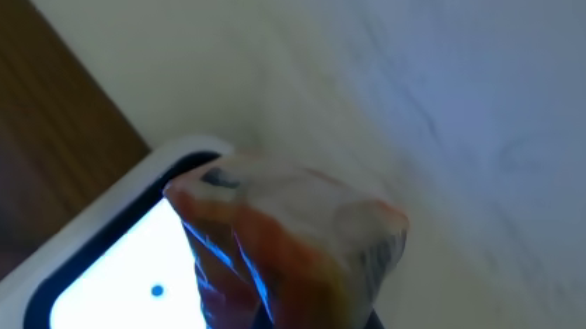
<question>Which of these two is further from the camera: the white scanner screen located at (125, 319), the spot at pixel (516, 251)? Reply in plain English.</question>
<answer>The spot at pixel (516, 251), by depth.</answer>
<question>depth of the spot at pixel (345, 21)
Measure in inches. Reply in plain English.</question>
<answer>That's 7.2 in.</answer>
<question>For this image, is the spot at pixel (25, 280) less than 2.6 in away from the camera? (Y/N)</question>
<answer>N.</answer>
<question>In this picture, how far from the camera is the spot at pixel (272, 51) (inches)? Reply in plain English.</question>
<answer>It's roughly 8.0 in from the lens.</answer>
